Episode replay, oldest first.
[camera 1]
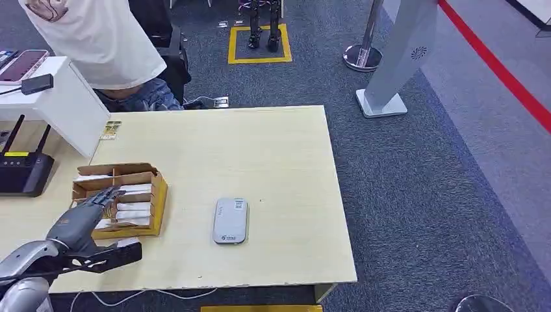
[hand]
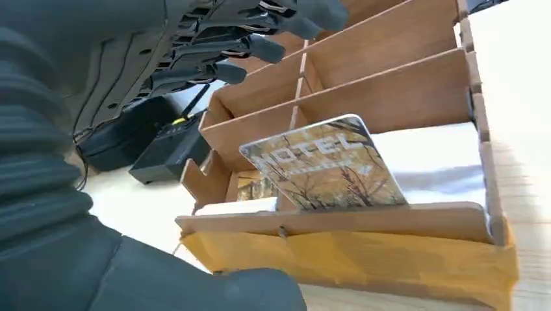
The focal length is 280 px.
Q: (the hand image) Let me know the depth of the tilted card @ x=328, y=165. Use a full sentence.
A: The camera's distance to the tilted card @ x=328, y=165 comes out to 4 inches.
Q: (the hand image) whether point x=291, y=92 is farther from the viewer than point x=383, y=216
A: yes
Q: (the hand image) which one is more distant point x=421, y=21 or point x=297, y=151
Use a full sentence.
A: Between point x=421, y=21 and point x=297, y=151, the object deeper in the scene is point x=421, y=21.
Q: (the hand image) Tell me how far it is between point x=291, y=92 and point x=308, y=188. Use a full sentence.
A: Between point x=291, y=92 and point x=308, y=188, the distance is 5 inches.
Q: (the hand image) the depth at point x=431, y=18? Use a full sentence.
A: From where the picture was taken, point x=431, y=18 is about 7 inches away.
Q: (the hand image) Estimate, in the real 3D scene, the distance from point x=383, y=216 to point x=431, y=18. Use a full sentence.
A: A string stretched from point x=383, y=216 to point x=431, y=18 would measure 5 inches.
